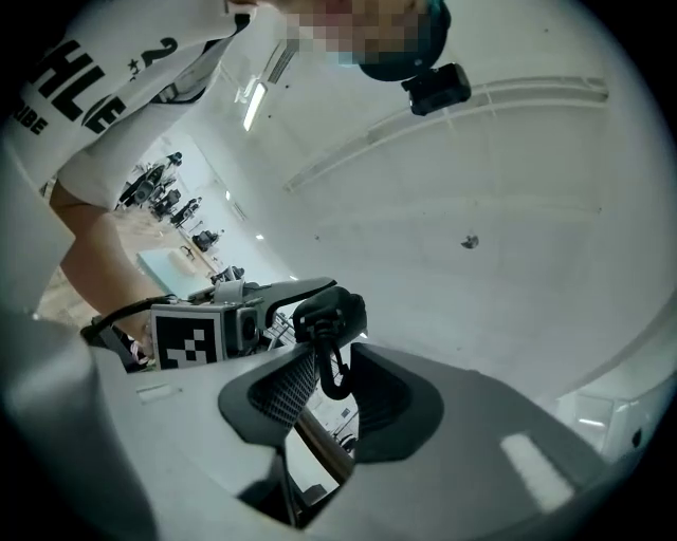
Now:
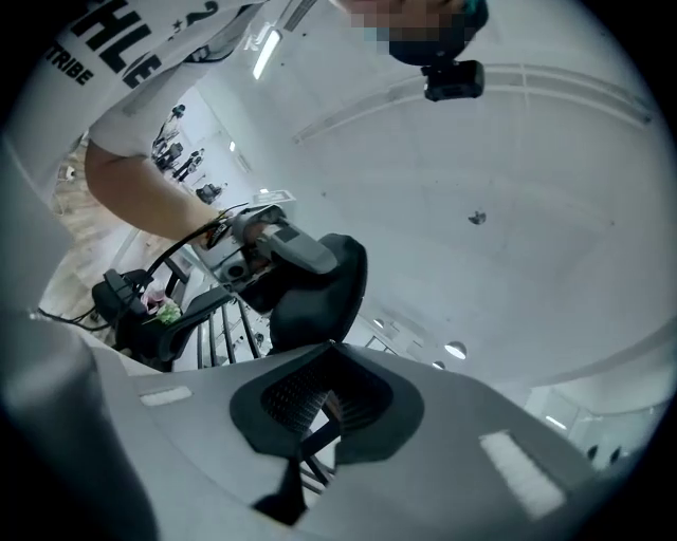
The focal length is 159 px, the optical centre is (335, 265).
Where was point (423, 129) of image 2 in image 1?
[404, 166]
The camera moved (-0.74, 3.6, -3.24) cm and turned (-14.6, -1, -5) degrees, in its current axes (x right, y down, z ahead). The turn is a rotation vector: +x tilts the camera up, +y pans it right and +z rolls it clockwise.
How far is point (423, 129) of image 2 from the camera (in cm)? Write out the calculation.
Same point in image 1: (404, 166)
Lens distortion: too large to triangulate
Depth by eye ≈ 155.8 cm
